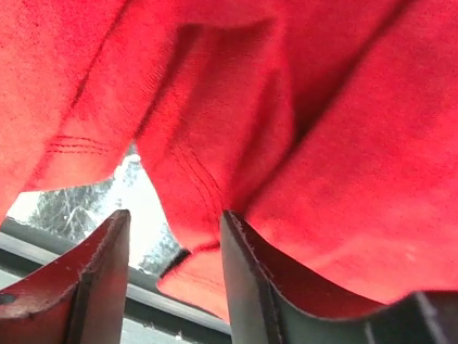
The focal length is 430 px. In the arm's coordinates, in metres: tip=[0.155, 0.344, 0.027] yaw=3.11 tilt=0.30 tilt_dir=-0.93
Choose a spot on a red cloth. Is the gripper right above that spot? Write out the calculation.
Red cloth: pixel (306, 63)
Going straight down, the gripper lands at: (178, 207)
Offset right in the picture ≈ 0.037 m
Offset up in the picture ≈ 0.054 m
Picture right, in the arm's axes = (cos(yaw), sin(yaw)) = (cos(3.11), sin(3.11)) = (-1.000, 0.032)
Picture up, in the arm's axes = (-sin(yaw), cos(yaw)) = (-0.032, -1.000)
Move = offset right × picture right + offset up × picture up = 0.037 × (-1.000, 0.032) + 0.054 × (-0.032, -1.000) = (-0.039, -0.053) m
Target = tip + move = (0.155, 0.344) + (-0.039, -0.053) = (0.116, 0.291) m
Length of the move = √((-0.039)² + (-0.053)²) = 0.066 m
Lined up (within 0.02 m)? 0.066 ≥ 0.02, so no
